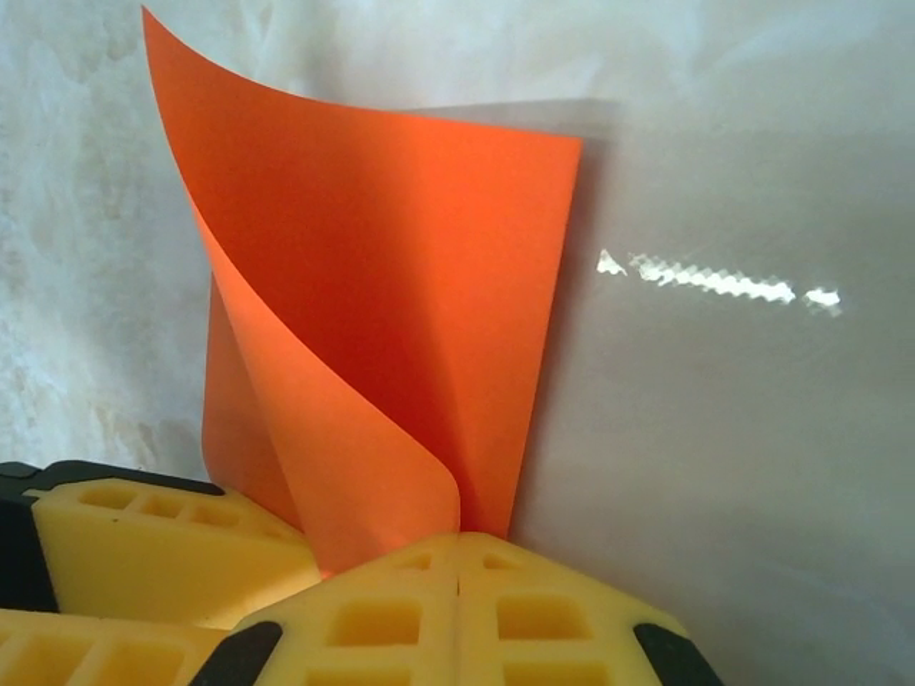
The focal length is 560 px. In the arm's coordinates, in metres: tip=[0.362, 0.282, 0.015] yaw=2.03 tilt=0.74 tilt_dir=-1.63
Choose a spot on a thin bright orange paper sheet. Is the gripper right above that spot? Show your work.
Thin bright orange paper sheet: at (382, 243)
Where the gripper would land: (478, 551)
Offset right in the image ≈ -0.014 m
Offset up in the image ≈ 0.053 m
Image right, in the arm's axes = (cos(yaw), sin(yaw)) = (cos(2.03), sin(2.03)) = (-0.443, 0.896)
Image up, in the arm's axes = (-sin(yaw), cos(yaw)) = (-0.896, -0.443)
Move = offset right × image right + offset up × image up = -0.014 × (-0.443, 0.896) + 0.053 × (-0.896, -0.443) = (-0.041, -0.036) m
Goal = tip + move = (0.362, 0.282) + (-0.041, -0.036) = (0.321, 0.246) m
Length of the move = √((-0.041)² + (-0.036)²) = 0.055 m
Lined up (within 0.02 m)? 0.055 ≥ 0.02, so no
